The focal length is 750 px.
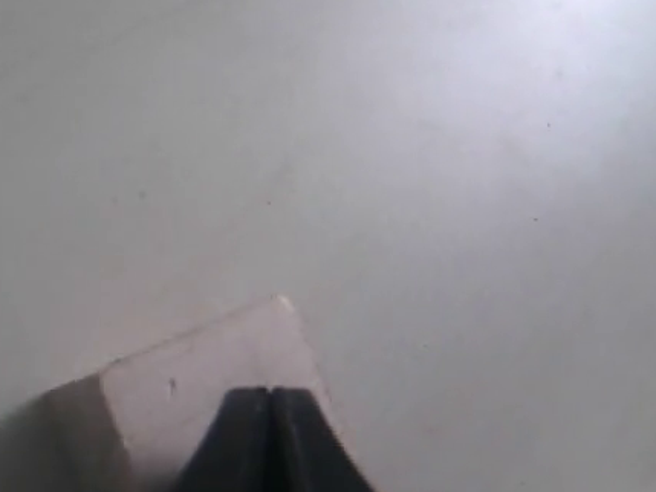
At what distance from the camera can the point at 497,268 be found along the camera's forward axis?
231 millimetres

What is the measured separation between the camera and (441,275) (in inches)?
8.56

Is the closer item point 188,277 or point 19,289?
point 19,289

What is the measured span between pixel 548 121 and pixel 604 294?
6.0cm

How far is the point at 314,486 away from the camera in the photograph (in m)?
0.09

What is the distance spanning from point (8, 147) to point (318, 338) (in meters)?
0.09

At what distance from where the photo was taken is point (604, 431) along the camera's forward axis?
0.24 metres

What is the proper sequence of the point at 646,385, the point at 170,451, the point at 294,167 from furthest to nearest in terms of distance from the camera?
the point at 646,385 → the point at 294,167 → the point at 170,451

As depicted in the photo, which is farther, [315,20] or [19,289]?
[315,20]

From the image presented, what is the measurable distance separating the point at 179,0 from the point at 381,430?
12.2 centimetres

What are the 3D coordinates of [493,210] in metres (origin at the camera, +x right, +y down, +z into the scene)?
(0.050, -0.011, 0.236)

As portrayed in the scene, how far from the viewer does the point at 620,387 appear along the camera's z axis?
9.70 inches

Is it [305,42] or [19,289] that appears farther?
[305,42]

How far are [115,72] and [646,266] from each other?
0.19m

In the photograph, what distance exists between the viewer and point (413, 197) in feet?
0.72

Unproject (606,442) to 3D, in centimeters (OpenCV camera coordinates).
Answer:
(8.3, 5.9, 23.6)

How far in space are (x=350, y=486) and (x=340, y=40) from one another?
15.9 cm

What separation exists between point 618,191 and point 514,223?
0.184 ft

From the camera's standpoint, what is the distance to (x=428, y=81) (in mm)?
236

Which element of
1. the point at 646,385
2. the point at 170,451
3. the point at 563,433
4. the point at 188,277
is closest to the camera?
the point at 170,451

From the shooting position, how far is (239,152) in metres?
0.19

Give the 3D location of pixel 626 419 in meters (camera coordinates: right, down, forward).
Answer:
(0.092, 0.054, 0.244)

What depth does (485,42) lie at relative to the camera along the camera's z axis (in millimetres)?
256
